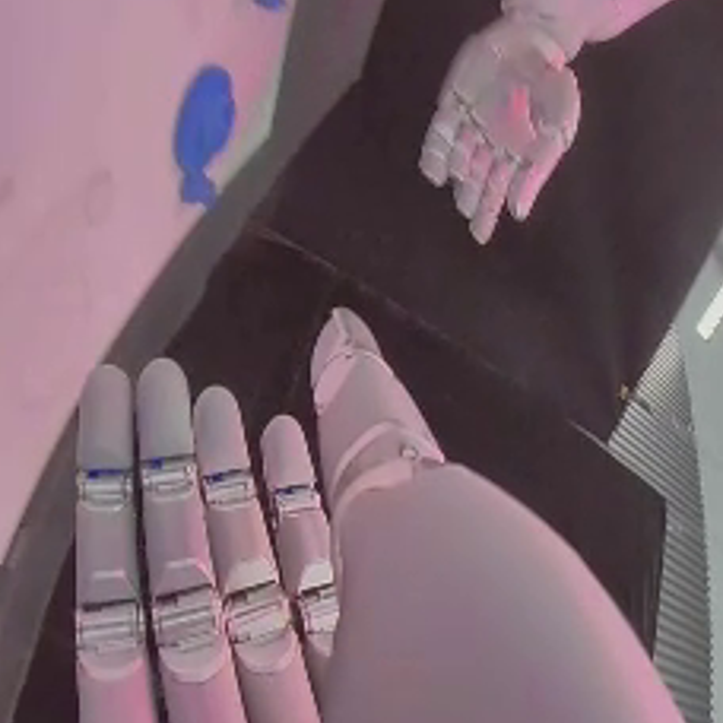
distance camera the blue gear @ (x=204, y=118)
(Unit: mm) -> Roughly 274 mm from the viewpoint.
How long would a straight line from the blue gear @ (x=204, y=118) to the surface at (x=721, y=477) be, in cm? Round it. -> That's roughly 210 cm.
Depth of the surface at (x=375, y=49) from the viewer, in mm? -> 768 mm, roughly.
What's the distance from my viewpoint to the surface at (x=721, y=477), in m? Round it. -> About 1.44 m from the camera.
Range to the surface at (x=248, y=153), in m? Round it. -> Roughly 0.43 m.
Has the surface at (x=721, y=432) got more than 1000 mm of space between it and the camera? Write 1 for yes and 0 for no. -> 1
